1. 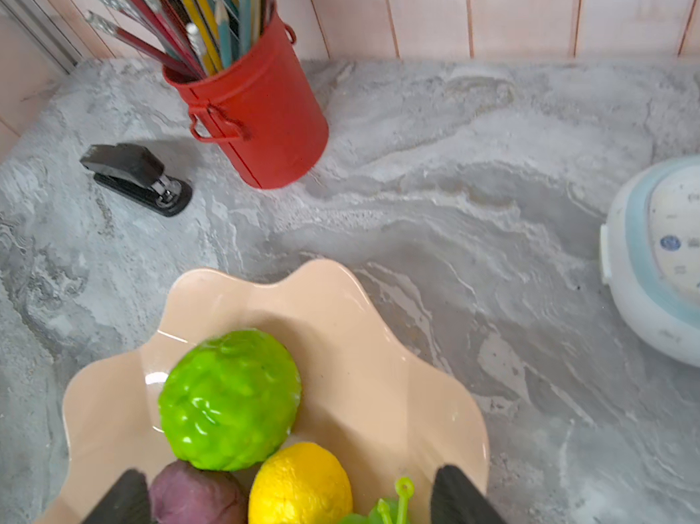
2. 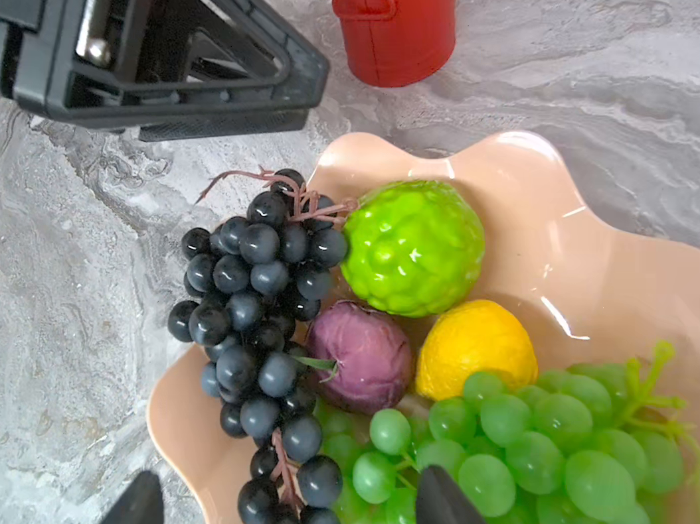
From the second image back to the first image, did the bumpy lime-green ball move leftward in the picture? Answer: Yes.
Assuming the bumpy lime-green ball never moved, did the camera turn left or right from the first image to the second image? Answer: Left.
